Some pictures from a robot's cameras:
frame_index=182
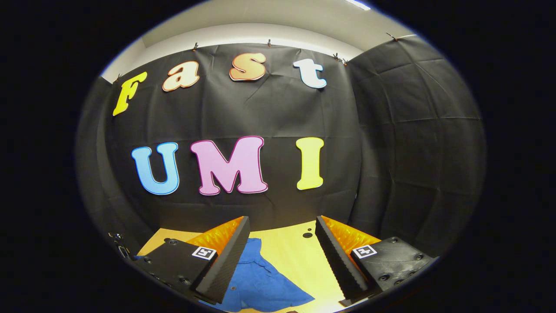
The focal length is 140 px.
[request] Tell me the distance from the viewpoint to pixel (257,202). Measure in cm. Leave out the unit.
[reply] 69.4
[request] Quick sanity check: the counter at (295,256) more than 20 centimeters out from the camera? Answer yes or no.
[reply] yes
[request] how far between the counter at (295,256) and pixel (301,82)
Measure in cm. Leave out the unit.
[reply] 104.7
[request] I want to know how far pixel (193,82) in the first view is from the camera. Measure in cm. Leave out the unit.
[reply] 52.5
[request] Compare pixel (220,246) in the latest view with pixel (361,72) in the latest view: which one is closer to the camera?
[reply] pixel (220,246) in the latest view
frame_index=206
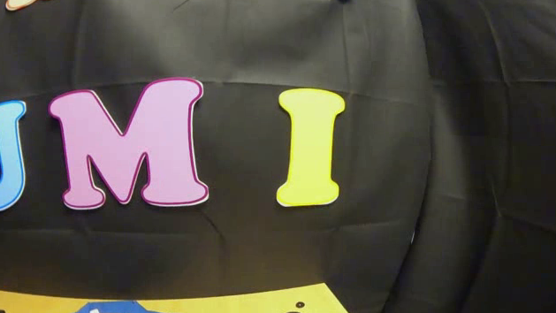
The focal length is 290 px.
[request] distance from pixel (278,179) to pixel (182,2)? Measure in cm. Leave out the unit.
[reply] 53.9
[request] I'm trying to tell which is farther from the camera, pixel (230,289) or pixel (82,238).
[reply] pixel (230,289)
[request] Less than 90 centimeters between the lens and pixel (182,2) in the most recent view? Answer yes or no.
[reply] yes
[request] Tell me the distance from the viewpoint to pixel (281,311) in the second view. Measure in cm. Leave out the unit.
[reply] 59.0
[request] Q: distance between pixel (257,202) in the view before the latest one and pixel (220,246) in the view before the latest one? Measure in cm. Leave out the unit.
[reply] 64.5
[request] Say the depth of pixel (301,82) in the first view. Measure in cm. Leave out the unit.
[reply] 70.2
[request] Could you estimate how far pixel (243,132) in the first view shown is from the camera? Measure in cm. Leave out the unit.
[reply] 62.7
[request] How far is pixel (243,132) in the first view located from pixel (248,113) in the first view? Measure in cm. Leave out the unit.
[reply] 11.4
